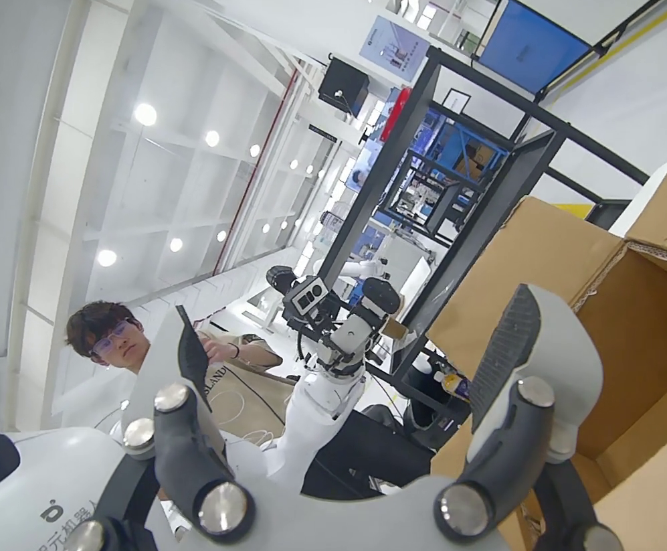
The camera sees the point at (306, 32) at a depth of 115.0 inches.
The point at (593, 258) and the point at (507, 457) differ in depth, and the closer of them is the point at (507, 457).
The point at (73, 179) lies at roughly 117.1 inches from the camera.
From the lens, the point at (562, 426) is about 2.9 inches away.
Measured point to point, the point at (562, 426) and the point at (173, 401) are 3.7 inches apart.
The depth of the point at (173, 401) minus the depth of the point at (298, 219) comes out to -240.5 inches.
